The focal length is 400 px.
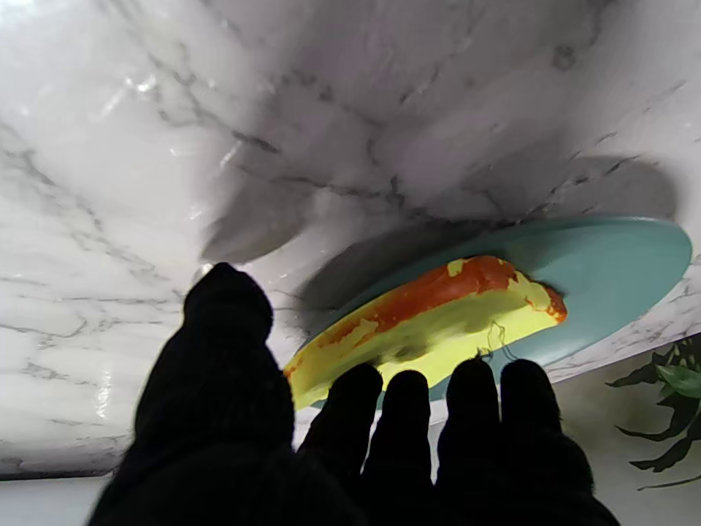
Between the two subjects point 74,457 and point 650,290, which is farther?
point 74,457

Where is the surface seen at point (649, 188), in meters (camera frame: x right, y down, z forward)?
(0.109, -0.027, 0.137)

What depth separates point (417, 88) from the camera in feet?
0.288

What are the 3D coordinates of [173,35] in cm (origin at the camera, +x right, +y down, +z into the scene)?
(-3.0, -3.8, 7.1)

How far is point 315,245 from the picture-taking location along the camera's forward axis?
12.7cm

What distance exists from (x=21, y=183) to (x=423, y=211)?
0.320 ft

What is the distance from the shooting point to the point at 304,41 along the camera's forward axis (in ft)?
0.249

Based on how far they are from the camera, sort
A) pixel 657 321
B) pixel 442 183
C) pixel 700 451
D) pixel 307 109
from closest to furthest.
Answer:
pixel 307 109 → pixel 442 183 → pixel 657 321 → pixel 700 451

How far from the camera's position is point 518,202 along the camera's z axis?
12.9 centimetres

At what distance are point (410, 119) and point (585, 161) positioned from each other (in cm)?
6.3

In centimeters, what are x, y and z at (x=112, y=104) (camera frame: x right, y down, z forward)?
(-4.4, -2.9, 7.9)

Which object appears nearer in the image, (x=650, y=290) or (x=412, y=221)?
(x=412, y=221)

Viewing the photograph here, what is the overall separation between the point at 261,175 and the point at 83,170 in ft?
0.119

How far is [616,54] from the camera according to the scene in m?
0.089

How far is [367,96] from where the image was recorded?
0.287ft

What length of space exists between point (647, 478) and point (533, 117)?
677 millimetres

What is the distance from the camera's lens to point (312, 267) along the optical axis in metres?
0.136

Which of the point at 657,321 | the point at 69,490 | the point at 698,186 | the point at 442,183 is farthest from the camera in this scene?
the point at 657,321

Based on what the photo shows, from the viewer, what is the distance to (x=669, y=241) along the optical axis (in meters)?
0.136

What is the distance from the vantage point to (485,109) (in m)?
0.095

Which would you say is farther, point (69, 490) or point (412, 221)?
point (69, 490)

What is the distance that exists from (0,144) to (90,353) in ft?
0.315

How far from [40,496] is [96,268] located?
217 millimetres
